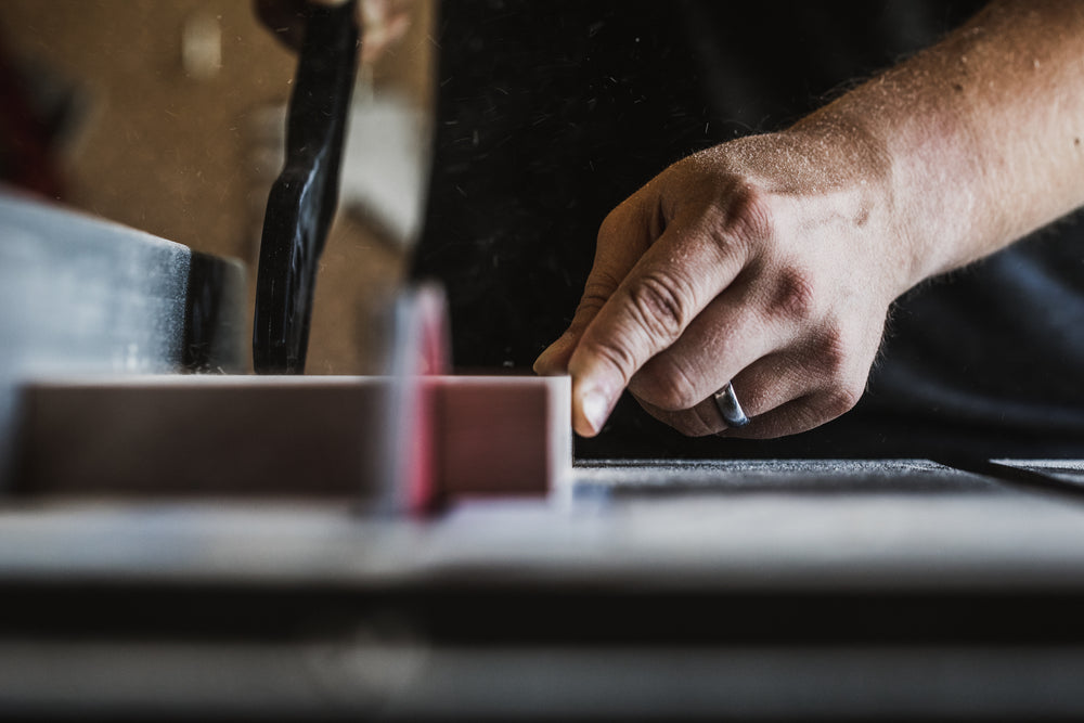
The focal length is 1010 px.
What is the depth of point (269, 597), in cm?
21.1
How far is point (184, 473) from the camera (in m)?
0.30
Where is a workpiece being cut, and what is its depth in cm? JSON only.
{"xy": [292, 436], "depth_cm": 30.4}
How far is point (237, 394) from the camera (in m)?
0.30
